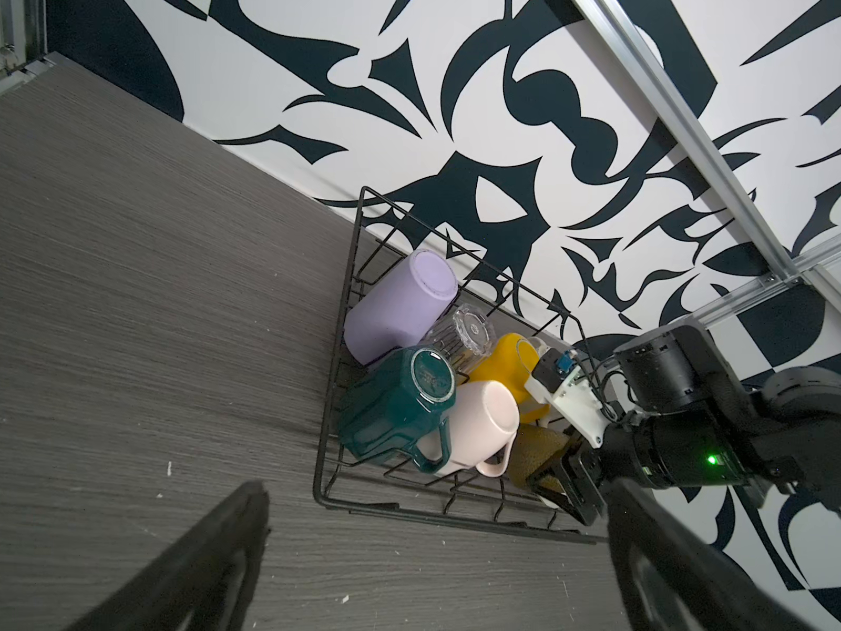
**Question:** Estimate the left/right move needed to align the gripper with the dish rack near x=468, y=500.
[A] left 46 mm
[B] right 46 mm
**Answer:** B

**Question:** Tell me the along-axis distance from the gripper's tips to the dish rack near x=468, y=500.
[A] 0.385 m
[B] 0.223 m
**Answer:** B

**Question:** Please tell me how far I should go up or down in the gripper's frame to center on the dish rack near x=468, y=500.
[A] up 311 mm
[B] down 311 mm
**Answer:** B

